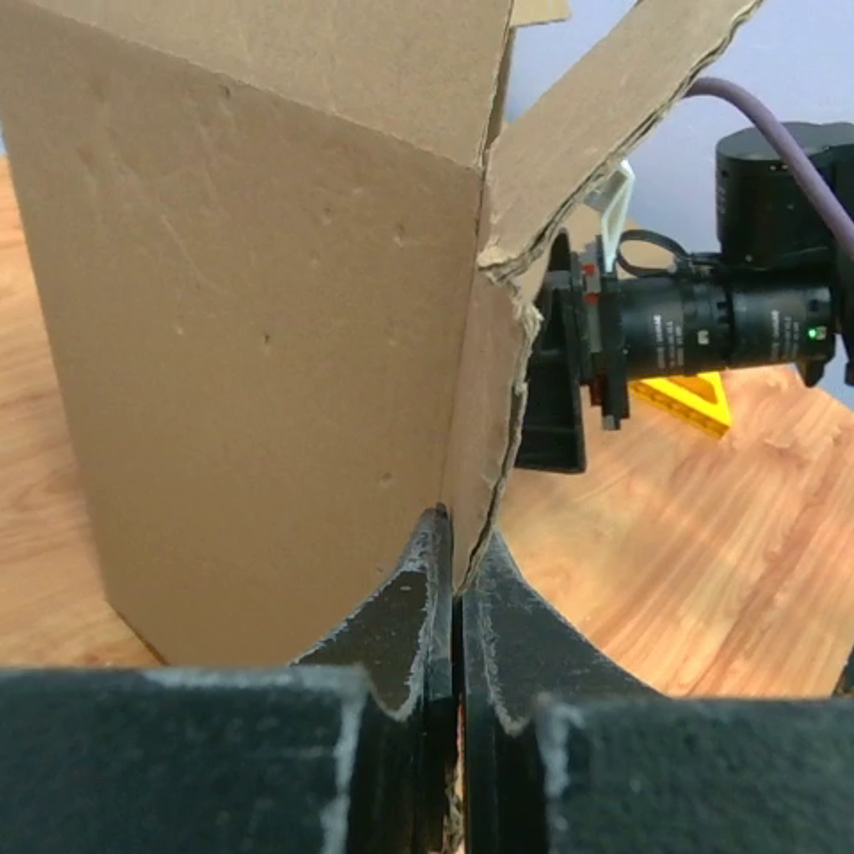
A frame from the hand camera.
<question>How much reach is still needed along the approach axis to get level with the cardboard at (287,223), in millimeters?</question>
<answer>51 mm in the pointing direction.</answer>
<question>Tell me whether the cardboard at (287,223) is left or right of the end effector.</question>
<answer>That's left.</answer>
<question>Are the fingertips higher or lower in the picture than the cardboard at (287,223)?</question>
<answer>The fingertips are lower in the picture.</answer>
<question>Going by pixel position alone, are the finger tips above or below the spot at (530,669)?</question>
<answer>The finger tips appear above the spot at (530,669) in the camera image.</answer>
